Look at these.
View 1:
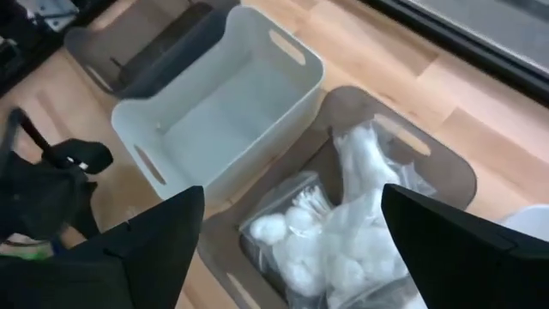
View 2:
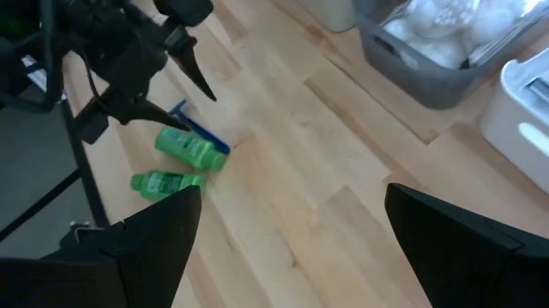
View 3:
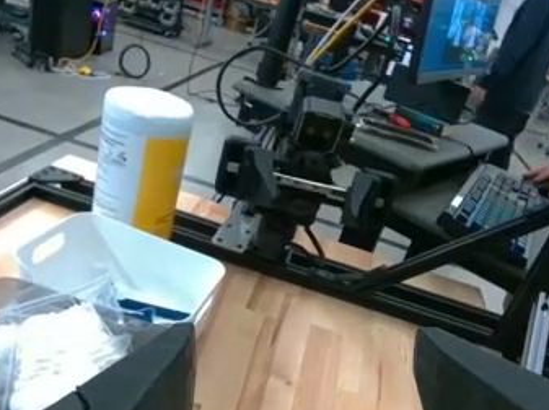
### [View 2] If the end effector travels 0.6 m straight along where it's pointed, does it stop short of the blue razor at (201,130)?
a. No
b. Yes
a

